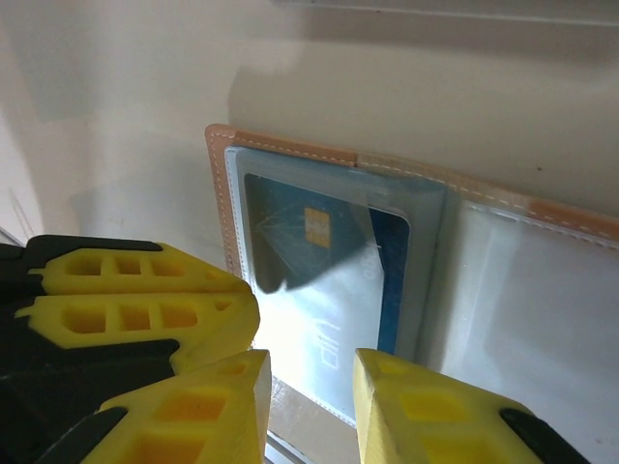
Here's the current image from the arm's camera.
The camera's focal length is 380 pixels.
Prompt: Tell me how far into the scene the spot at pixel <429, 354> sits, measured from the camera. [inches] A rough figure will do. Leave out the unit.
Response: 4

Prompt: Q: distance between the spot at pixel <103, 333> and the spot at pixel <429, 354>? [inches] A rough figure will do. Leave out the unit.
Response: 4

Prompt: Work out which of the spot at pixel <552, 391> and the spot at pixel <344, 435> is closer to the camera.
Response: spot at pixel <552, 391>

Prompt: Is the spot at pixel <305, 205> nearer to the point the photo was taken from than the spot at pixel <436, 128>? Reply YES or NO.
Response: NO

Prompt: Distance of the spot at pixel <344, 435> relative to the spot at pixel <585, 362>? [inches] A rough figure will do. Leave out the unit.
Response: 4

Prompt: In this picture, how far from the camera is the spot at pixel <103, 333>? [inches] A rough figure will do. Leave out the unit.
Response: 4

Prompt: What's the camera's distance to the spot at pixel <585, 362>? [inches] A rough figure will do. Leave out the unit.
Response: 3

